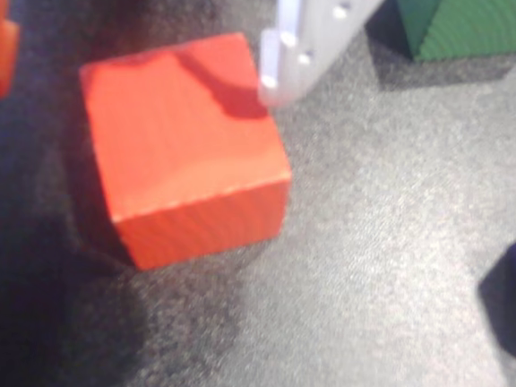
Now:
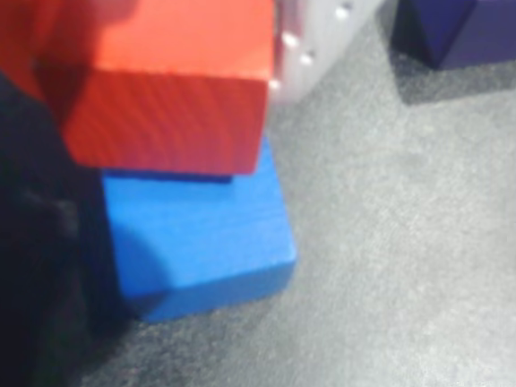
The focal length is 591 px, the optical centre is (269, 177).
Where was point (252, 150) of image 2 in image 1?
moved
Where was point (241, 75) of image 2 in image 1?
moved
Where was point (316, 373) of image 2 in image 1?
out of view
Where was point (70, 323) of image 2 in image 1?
out of view
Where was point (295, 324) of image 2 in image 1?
out of view
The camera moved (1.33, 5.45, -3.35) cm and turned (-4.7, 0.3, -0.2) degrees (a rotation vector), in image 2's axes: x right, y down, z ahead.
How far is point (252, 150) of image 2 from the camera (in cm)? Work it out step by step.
Match in image 1: it moved, so can't triangulate
Estimated depth ~ 9.5 cm
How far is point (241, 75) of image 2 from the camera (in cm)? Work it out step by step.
Match in image 1: it moved, so can't triangulate
Estimated depth ~ 7.9 cm
